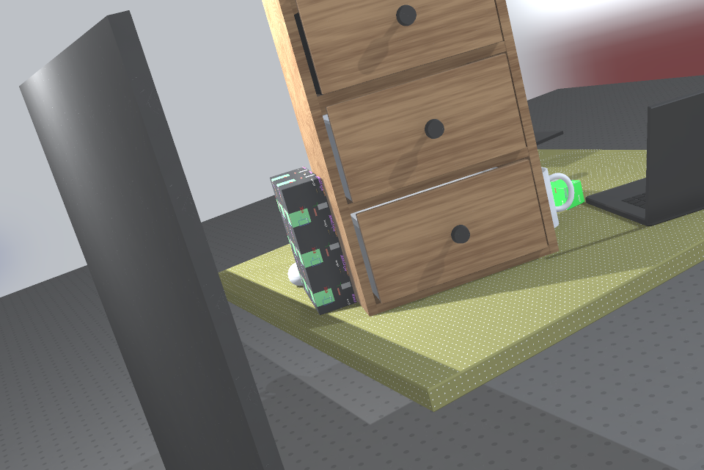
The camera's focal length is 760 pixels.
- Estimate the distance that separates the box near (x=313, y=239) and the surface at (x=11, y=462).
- 76.6 inches.
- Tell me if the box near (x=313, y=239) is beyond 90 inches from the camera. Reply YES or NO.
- NO.
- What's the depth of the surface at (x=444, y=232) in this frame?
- 44.0 inches.
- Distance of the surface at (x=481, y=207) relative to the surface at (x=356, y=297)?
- 9.6 inches.
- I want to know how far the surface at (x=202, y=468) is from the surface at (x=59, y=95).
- 22.8 inches.
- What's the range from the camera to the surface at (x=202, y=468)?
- 45.0 inches.
